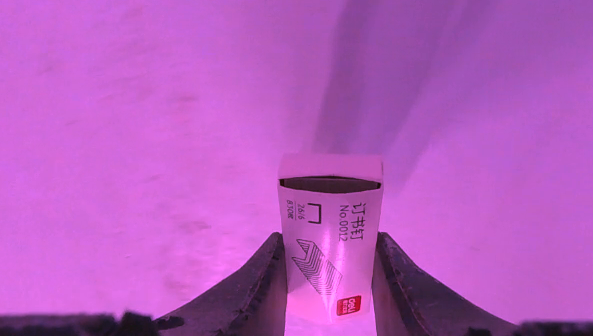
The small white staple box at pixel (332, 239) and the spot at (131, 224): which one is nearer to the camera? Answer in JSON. {"estimate": "small white staple box at pixel (332, 239)"}
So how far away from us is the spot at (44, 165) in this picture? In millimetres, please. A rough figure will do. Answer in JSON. {"estimate_mm": 181}
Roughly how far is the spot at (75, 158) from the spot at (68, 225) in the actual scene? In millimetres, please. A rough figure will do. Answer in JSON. {"estimate_mm": 35}
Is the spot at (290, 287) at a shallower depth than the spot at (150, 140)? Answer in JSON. {"estimate": true}
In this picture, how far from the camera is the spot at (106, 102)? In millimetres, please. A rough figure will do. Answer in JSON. {"estimate_mm": 166}
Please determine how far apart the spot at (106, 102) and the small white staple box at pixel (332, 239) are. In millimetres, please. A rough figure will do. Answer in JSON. {"estimate_mm": 101}
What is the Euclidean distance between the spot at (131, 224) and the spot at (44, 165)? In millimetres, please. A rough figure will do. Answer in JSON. {"estimate_mm": 41}
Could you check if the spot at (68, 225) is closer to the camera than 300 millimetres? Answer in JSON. {"estimate": true}
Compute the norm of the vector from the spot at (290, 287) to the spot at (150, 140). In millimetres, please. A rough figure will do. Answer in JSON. {"estimate_mm": 79}
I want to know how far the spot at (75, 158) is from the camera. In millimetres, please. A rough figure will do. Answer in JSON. {"estimate_mm": 178}
